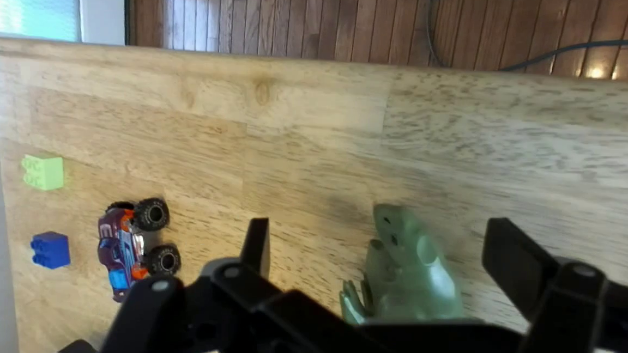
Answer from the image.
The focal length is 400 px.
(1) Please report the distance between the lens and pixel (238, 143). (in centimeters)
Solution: 28.5 centimeters
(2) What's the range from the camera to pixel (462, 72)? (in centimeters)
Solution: 21.2 centimeters
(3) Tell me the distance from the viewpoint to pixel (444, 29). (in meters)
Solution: 1.073 meters
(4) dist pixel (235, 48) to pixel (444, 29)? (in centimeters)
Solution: 71.3 centimeters
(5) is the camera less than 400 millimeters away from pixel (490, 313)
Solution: yes
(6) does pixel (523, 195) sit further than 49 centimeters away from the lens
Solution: no
